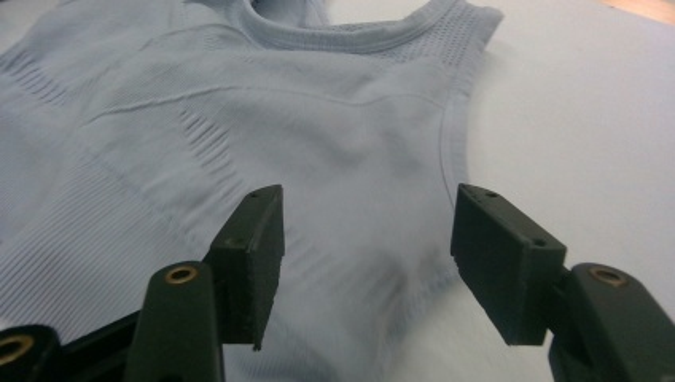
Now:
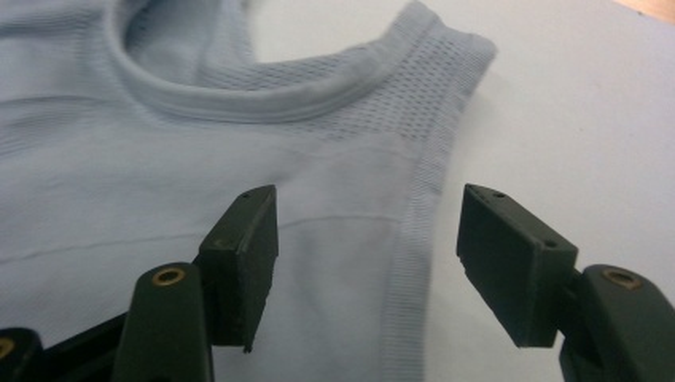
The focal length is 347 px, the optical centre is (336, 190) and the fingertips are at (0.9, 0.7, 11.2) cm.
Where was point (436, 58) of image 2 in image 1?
[463, 17]
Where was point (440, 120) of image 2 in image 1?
[467, 55]
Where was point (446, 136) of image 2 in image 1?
[471, 65]
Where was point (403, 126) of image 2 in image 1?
[443, 56]
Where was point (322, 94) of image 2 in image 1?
[392, 33]
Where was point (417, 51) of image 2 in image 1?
[451, 13]
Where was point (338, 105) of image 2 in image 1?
[401, 42]
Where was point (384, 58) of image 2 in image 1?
[430, 15]
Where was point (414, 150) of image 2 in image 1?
[451, 71]
